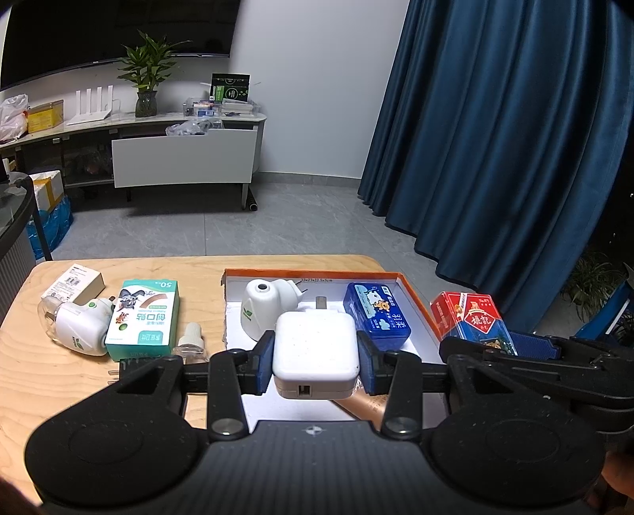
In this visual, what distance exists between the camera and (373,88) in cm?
144.6

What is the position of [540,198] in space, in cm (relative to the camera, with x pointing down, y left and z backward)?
(-24.8, -76.1, -76.5)

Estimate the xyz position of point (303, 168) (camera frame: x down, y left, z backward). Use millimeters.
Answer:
(-617, 76, -1694)

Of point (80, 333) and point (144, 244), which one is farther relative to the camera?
point (144, 244)

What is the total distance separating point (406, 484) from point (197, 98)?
1.64 metres

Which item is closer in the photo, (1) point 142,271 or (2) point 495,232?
(1) point 142,271

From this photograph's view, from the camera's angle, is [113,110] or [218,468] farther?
[113,110]

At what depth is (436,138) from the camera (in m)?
1.20

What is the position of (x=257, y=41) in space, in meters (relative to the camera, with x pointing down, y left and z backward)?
(-1.161, 0.296, -1.133)

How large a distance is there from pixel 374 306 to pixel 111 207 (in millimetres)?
1393

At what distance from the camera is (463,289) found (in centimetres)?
117.7

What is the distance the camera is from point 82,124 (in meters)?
0.89

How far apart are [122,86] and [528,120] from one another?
1785mm

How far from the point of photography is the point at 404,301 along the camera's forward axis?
1.187ft

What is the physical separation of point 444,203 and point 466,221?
170 millimetres

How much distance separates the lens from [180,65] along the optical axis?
1086mm

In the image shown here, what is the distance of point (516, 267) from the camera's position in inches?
36.05

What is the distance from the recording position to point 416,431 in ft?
0.19

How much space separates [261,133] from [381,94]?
30.54 inches

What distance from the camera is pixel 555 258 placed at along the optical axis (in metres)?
0.71

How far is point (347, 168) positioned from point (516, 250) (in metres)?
1.17

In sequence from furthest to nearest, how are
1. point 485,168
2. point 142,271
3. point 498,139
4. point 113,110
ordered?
point 113,110 > point 485,168 > point 498,139 > point 142,271

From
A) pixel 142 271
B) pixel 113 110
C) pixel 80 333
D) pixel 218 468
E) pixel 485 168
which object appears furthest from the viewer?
pixel 113 110
